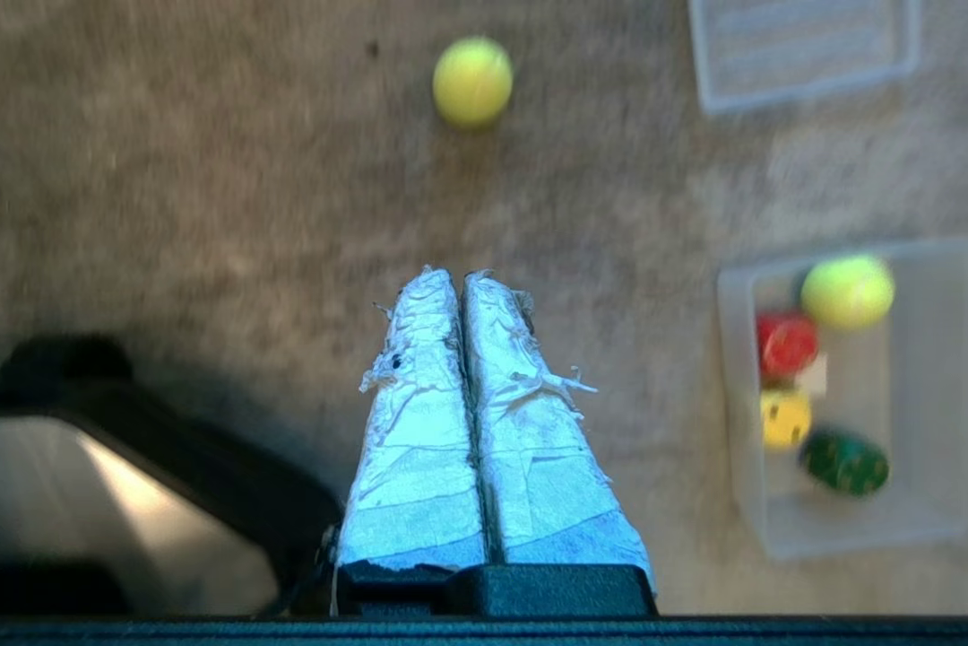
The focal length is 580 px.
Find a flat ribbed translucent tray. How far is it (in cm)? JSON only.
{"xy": [804, 49], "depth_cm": 51.0}
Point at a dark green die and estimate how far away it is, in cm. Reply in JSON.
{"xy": [846, 461], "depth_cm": 54.2}
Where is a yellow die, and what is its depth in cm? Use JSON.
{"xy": [785, 419], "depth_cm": 53.4}
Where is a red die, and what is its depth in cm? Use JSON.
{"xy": [785, 344], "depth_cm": 52.1}
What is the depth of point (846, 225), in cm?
54.5
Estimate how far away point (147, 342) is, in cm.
59.8
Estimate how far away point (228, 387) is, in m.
0.604
